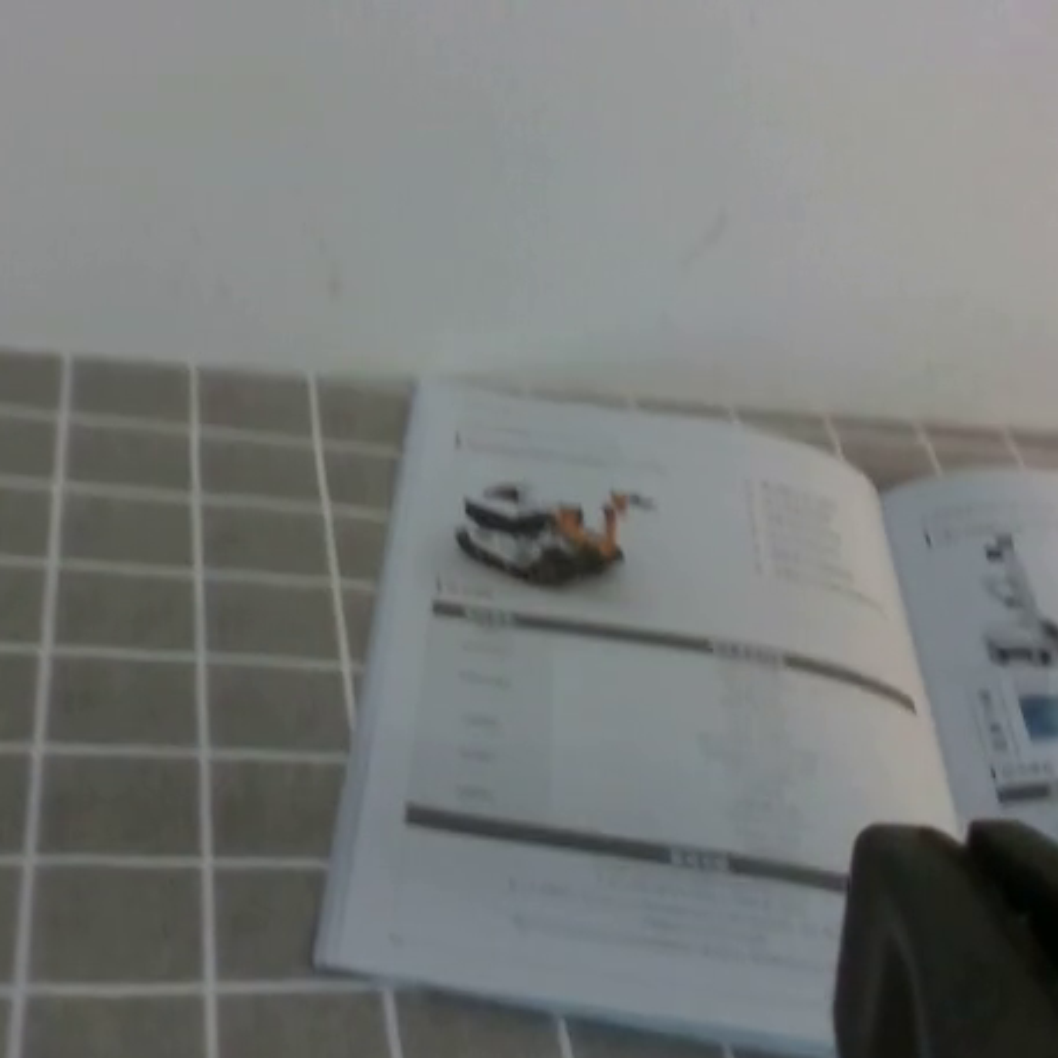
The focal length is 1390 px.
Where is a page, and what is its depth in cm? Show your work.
Pixel: (619, 774)
Opposite edges: (371, 669), (944, 769)
Apparent size = √((944 - 371)² + (769 - 669)²) = 582 px
Physical size ≈ 22.0 cm
Distance = focal length · physical size / apparent size = 1390 · 22.0 / 582 = 52.5 cm
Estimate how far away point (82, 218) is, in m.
0.55
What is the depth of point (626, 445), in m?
0.64
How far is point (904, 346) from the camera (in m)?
0.67
